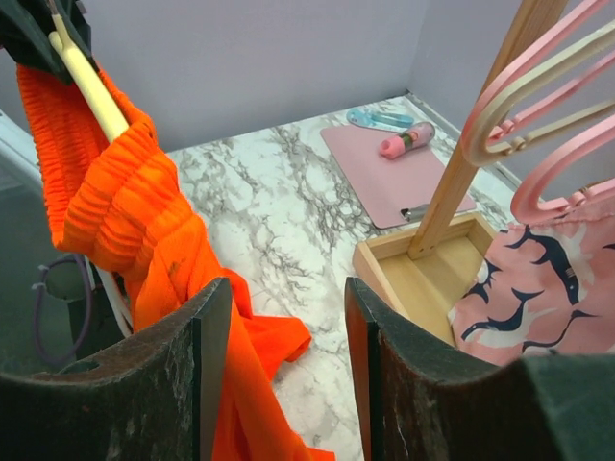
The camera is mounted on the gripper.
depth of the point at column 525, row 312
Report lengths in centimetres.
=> about 58 cm
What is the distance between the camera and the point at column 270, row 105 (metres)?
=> about 0.95 m
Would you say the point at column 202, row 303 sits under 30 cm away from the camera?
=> yes
